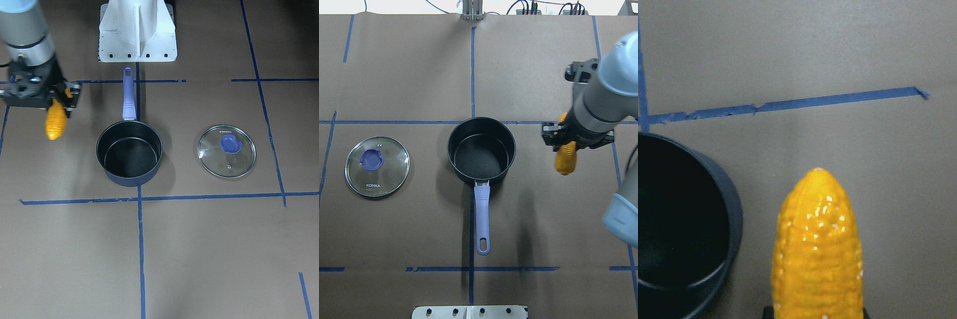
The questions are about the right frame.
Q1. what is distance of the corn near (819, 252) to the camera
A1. 16.8 centimeters or so.

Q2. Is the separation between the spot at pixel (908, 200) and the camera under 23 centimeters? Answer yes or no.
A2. no

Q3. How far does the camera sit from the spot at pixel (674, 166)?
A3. Roughly 34.4 centimeters from the viewpoint.

